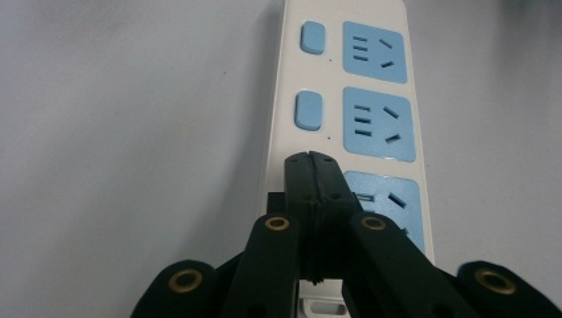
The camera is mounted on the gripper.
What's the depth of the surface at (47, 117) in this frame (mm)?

135 mm

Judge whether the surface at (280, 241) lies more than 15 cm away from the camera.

no

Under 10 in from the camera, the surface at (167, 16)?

yes

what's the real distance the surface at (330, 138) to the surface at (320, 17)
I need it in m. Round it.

0.07 m

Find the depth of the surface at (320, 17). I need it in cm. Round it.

15 cm

